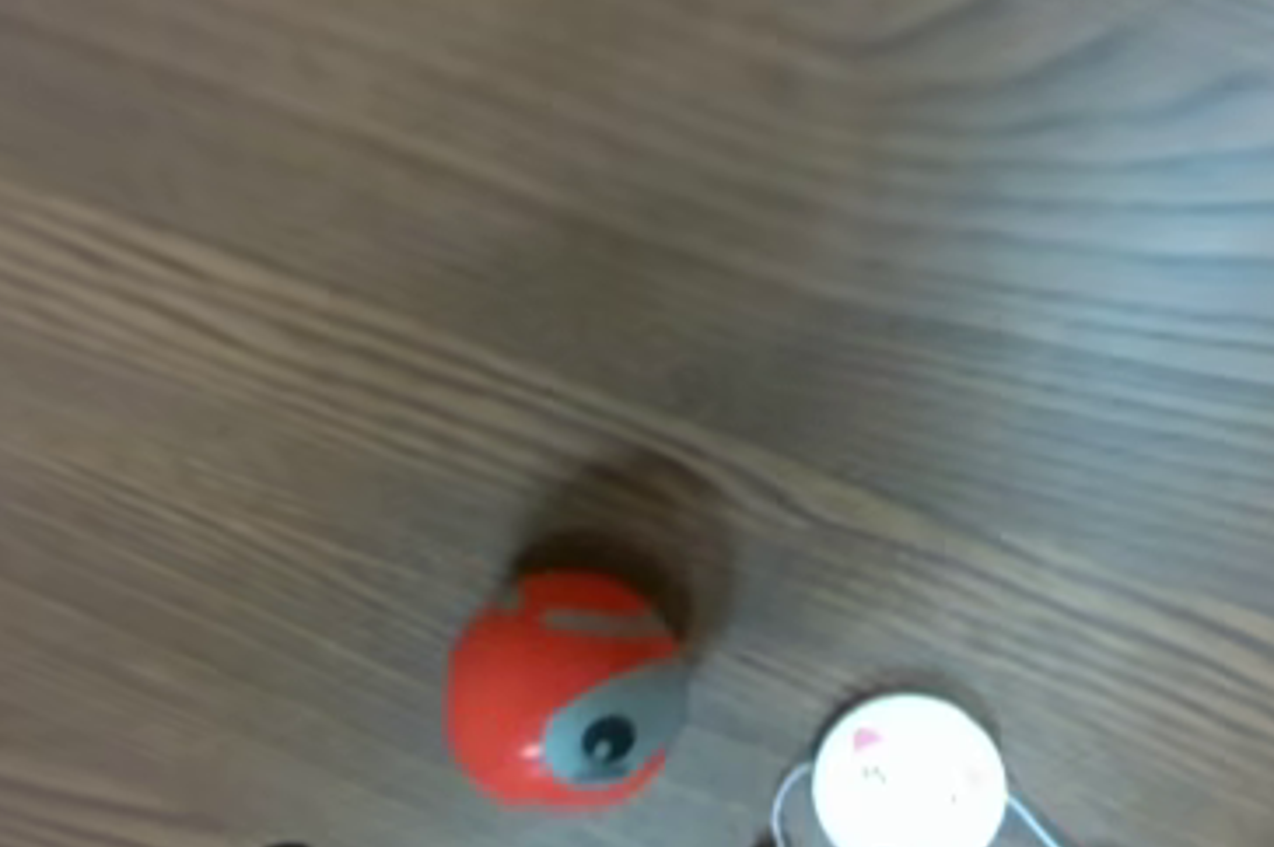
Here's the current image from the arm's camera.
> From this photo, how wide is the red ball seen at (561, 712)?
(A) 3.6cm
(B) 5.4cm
B
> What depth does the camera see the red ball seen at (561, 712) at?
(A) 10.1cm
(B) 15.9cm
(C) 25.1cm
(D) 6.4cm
C
